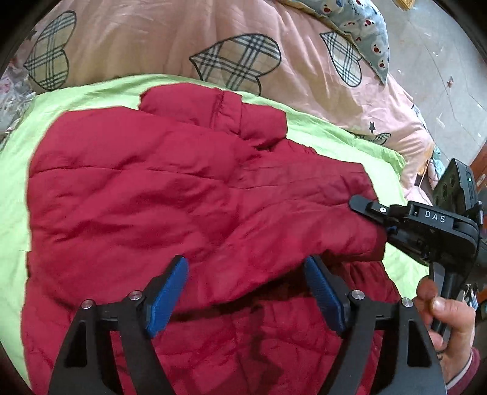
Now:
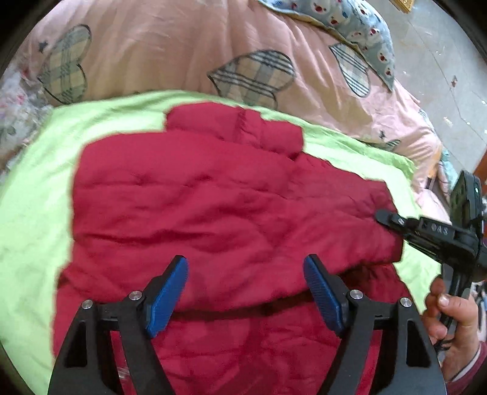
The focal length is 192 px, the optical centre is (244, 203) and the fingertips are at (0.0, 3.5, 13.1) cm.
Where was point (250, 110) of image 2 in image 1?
[230, 92]
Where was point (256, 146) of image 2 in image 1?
[232, 130]
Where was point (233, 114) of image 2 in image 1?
[211, 95]
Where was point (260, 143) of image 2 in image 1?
[239, 126]
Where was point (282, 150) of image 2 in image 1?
[262, 135]
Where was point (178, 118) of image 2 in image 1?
[152, 99]
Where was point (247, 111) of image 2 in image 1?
[226, 92]
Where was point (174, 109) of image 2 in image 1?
[150, 91]
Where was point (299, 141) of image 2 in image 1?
[282, 126]
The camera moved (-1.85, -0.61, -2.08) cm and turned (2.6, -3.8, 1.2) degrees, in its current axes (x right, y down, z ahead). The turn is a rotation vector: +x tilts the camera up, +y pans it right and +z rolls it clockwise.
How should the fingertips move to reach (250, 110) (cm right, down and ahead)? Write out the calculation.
Same point in image 1: (230, 92)
Lens distortion: too large to triangulate
Estimated depth ~ 30.5 cm
Right of the camera ~ 1.0 cm
Down from the camera ~ -16.1 cm
Offset = (right, down, depth) - fingertips = (1.0, -16.1, 30.5) - (0.0, 3.5, 13.1) = (1.0, -19.6, 17.4) cm
Is that point where the fingertips would close? no
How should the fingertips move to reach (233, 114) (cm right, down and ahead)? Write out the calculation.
Same point in image 1: (211, 95)
Lens distortion: too large to triangulate
Estimated depth ~ 28.8 cm
Right of the camera ~ -1.9 cm
Down from the camera ~ -14.5 cm
Offset = (right, down, depth) - fingertips = (-1.9, -14.5, 28.8) - (0.0, 3.5, 13.1) = (-1.9, -18.0, 15.7) cm
Is that point where the fingertips would close? no
